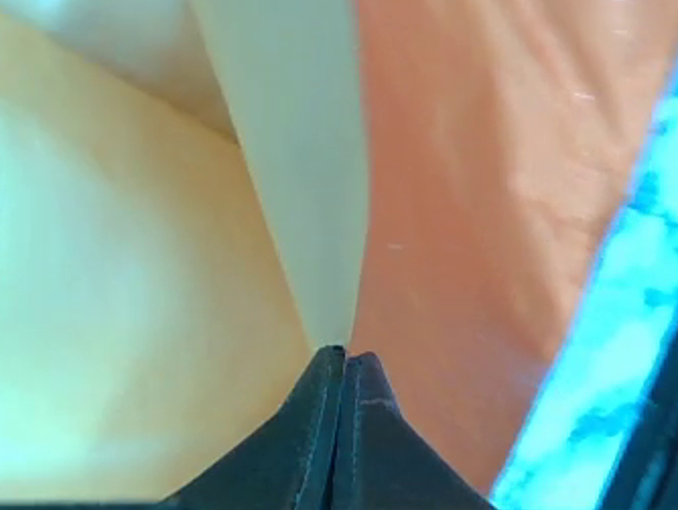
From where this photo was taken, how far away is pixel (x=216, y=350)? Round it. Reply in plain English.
Pixel (x=216, y=350) sits about 0.32 metres away.
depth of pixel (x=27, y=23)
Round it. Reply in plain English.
That's 0.31 metres.
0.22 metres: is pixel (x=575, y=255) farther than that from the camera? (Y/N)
Y.
